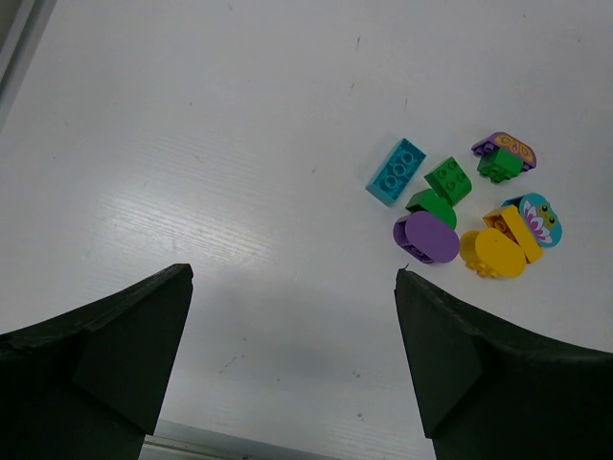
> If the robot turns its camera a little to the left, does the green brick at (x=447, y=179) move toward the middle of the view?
no
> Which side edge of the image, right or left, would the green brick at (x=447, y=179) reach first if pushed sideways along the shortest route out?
right
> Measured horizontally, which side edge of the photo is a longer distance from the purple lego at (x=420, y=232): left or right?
left
